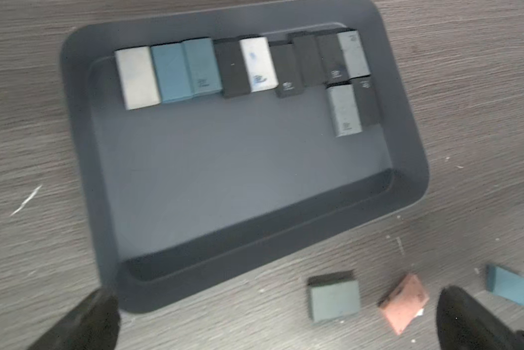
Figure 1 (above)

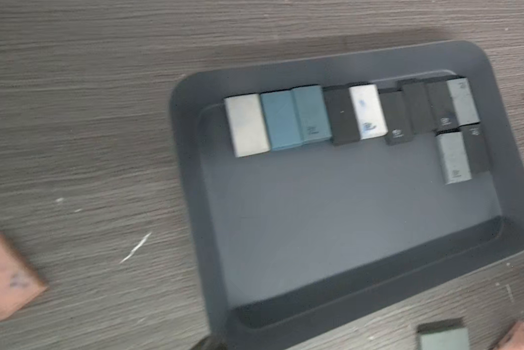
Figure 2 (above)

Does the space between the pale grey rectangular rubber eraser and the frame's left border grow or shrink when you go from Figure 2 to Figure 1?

Shrink

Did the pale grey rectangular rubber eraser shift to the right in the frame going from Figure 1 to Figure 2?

Yes

